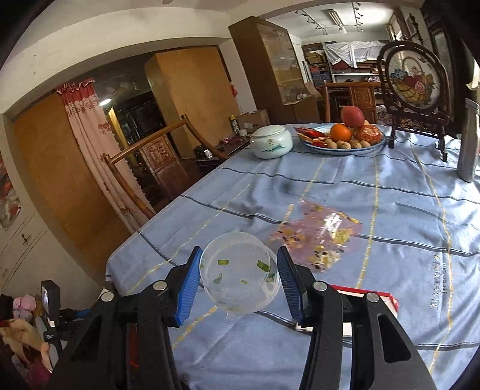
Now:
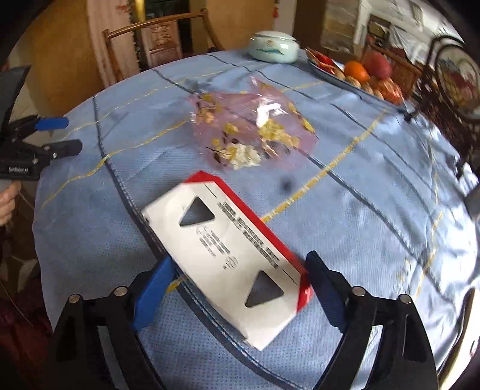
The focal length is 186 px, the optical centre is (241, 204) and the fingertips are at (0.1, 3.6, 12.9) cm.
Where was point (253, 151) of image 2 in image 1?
[333, 252]
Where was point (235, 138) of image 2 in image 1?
[324, 251]
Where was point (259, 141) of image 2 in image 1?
[334, 245]
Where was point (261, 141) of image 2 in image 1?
[336, 245]
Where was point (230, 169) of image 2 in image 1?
[326, 269]
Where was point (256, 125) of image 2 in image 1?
[331, 238]
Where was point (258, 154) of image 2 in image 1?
[337, 252]
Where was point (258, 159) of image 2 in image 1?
[338, 255]
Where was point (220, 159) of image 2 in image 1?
[320, 267]
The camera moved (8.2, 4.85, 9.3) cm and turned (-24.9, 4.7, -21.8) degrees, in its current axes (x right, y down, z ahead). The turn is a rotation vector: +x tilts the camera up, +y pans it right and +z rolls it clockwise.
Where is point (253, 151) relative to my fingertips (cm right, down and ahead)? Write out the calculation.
In image 1: (333, 252)
Lens distortion: too large to triangulate
Depth ≈ 14.9 cm
Right of the camera ≈ 1.0 cm
Down from the camera ≈ -4.4 cm
From the fingertips = (right, down, depth) - fingertips = (1.0, -4.4, 14.9) - (0.1, 3.6, 12.9) = (0.9, -8.0, 2.0) cm
Is that point where the fingertips would close? no
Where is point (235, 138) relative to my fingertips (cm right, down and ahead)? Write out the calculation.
In image 1: (324, 251)
Lens distortion: too large to triangulate
Depth ≈ 14.3 cm
Right of the camera ≈ -0.4 cm
Down from the camera ≈ -5.3 cm
From the fingertips = (right, down, depth) - fingertips = (-0.4, -5.3, 14.3) - (0.1, 3.6, 12.9) = (-0.5, -8.9, 1.4) cm
Is that point where the fingertips would close? no
